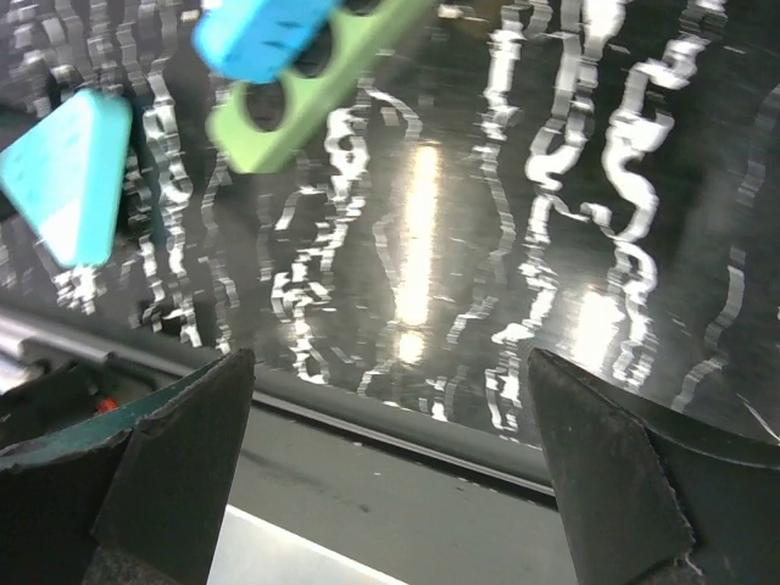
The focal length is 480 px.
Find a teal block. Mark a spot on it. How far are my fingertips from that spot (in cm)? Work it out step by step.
Where the fingertips would meet: pixel (389, 360), depth ≈ 14.9 cm
Teal block: pixel (63, 171), depth ≈ 36.8 cm
Forward = object depth - fingertip depth = 36.8 - 14.9 = 21.9 cm
Right of the fingertips ≈ -25.7 cm
Down from the fingertips ≈ -11.8 cm
Total distance = √(forward² + right² + down²) = √(21.9² + (-25.7)² + (-11.8)²) = 35.8 cm
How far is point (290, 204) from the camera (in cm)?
33.8
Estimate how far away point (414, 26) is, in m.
0.270
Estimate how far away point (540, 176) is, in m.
0.266
